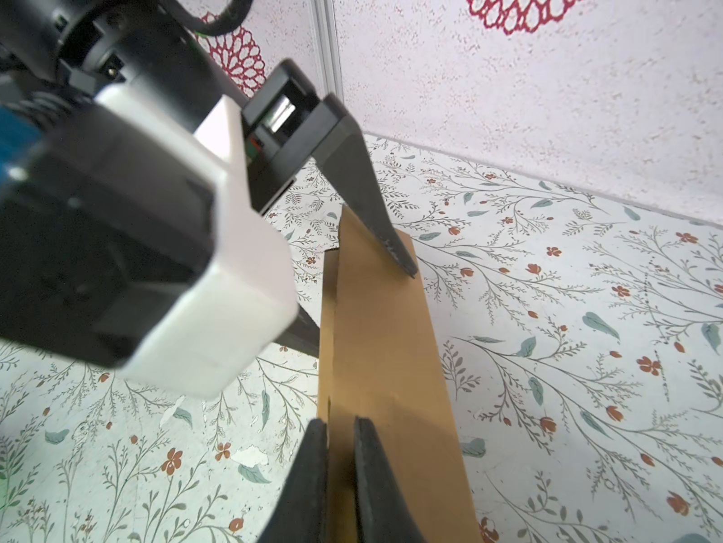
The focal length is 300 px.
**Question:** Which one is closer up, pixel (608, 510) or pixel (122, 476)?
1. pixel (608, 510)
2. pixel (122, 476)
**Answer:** 1. pixel (608, 510)

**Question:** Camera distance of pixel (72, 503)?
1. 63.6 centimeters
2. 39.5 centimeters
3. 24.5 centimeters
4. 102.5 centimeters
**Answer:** 3. 24.5 centimeters

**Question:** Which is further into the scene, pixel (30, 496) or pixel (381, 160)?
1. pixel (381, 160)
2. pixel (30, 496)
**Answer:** 1. pixel (381, 160)

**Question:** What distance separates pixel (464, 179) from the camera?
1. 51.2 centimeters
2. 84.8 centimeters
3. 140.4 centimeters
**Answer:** 1. 51.2 centimeters

